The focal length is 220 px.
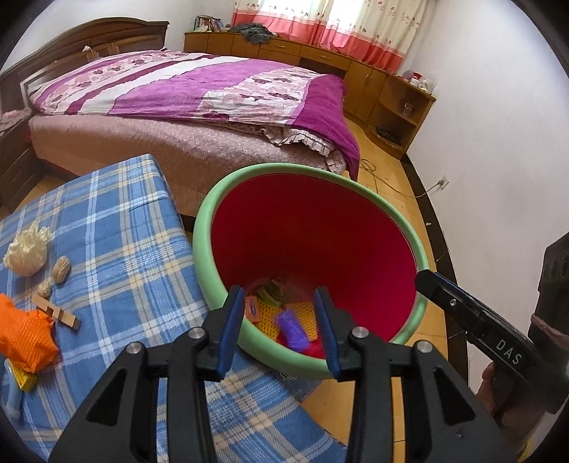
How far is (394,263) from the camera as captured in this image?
0.253 meters

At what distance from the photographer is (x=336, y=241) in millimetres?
334

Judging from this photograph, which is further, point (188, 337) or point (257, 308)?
point (257, 308)

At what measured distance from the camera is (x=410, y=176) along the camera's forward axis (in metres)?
1.728

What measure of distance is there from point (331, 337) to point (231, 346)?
0.137 feet

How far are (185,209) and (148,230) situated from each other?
1.577 ft

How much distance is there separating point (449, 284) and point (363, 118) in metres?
2.731

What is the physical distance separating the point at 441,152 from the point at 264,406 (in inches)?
74.64

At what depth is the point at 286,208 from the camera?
301 millimetres

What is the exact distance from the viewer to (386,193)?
147.0 centimetres

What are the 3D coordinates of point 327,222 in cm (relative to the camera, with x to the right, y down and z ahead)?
(6.8, -1.9, 32.1)

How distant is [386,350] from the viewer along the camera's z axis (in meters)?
0.065

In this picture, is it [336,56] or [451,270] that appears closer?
[451,270]

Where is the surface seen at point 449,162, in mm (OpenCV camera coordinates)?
(1225, -536, 1185)

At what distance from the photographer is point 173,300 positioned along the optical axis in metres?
0.166

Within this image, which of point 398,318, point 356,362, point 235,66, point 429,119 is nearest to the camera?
point 356,362

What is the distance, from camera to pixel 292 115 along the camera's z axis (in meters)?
0.521
